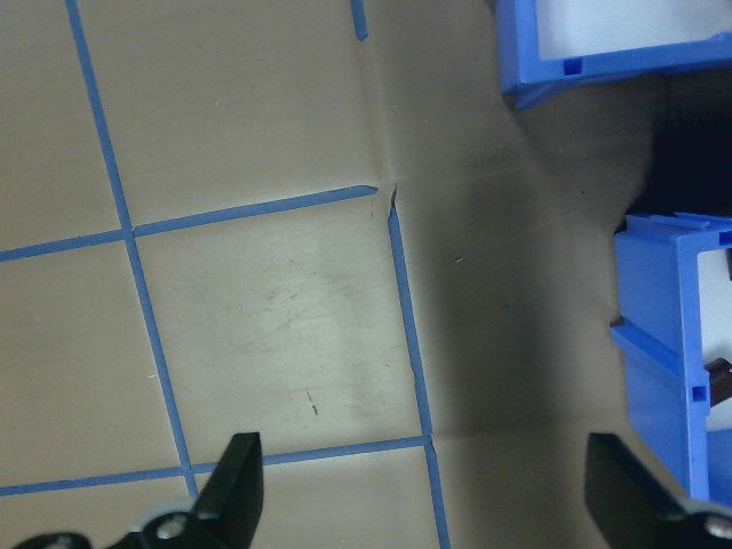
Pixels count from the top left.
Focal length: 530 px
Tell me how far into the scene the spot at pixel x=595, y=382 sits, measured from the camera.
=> 18.7 in
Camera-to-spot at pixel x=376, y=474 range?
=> 20.1 in
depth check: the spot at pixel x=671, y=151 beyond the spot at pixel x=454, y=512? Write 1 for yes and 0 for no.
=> 0
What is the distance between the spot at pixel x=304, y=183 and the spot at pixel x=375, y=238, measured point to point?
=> 3.1 in
